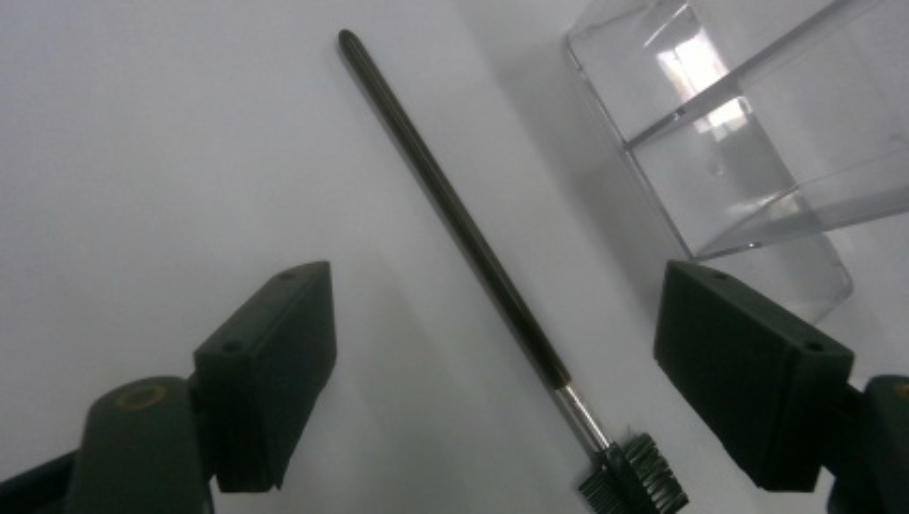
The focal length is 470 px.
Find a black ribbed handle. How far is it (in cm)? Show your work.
Location: (541, 350)
Endpoints: (342, 30), (562, 385)
Apparent span = √((562 − 342)² + (385 − 30)²) = 418 px
True span ≈ 11.4 cm
Distance = focal length × true span / apparent span = 470 × 11.4 / 418 = 12.8 cm
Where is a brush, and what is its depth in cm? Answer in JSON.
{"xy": [633, 487], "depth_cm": 12.2}
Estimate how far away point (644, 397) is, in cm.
13.6
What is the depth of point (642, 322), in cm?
14.0
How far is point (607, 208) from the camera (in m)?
0.143
